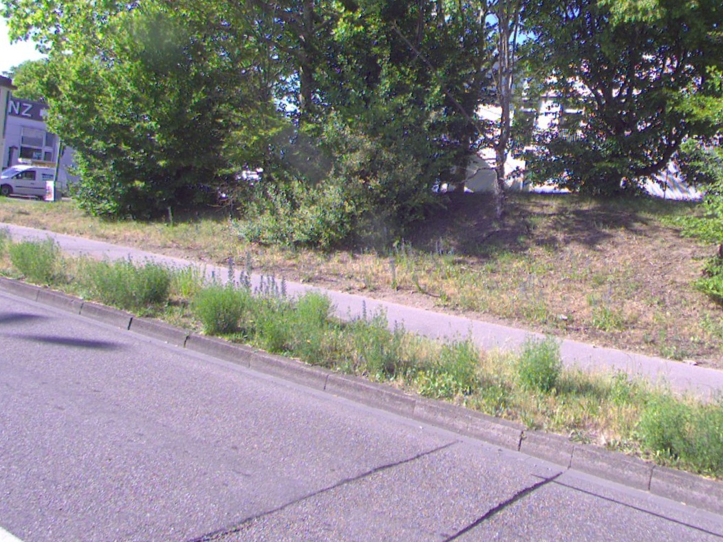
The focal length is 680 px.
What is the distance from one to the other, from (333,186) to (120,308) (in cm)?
574

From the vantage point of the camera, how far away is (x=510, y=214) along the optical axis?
14238mm

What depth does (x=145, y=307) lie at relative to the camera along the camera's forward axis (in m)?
8.72

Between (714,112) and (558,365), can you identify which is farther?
(714,112)

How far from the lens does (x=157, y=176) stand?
18.2 m

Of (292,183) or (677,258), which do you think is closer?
(677,258)

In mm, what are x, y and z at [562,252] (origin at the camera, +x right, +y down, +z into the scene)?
(3766, -325, 12357)

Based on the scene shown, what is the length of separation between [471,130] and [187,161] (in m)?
6.96

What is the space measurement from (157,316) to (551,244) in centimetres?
748

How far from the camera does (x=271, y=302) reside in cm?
908

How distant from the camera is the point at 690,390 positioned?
6669 millimetres

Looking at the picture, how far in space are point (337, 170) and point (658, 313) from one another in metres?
7.38

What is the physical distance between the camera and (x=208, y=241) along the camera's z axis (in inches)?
616

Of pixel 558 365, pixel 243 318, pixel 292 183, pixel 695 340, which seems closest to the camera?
pixel 558 365

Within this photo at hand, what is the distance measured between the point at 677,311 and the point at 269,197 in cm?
907

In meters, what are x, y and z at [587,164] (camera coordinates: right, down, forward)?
(5.69, -2.58, 16.47)

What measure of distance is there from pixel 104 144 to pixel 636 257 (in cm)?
1301

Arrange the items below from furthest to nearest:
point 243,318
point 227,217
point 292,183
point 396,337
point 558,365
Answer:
point 227,217 > point 292,183 > point 243,318 > point 396,337 > point 558,365

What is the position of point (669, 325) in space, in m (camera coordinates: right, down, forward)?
(4.41, 0.77, 9.29)

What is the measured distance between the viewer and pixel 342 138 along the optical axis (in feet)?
48.5

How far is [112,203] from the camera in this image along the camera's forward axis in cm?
1784

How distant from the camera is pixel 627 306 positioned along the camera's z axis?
32.7ft
